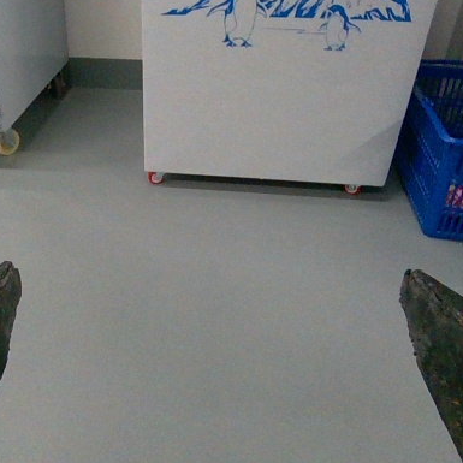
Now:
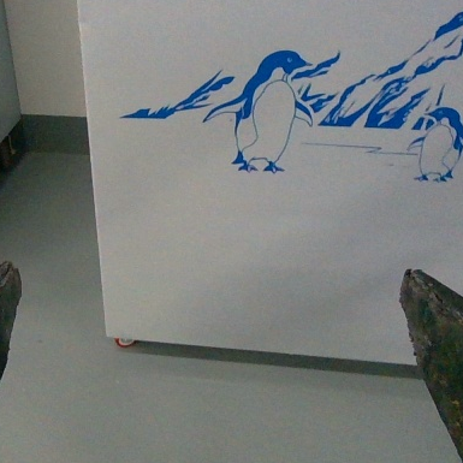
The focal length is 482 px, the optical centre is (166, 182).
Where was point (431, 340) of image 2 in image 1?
on the gripper
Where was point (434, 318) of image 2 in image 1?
on the gripper
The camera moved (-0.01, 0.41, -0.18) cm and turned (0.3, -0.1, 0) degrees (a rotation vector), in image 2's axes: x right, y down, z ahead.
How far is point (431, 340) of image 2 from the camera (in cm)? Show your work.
Same point in image 1: it moves with the camera, so can't triangulate
Depth ≈ 8.9 cm
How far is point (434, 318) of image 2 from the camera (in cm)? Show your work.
Same point in image 1: it moves with the camera, so can't triangulate
Depth ≈ 8.8 cm
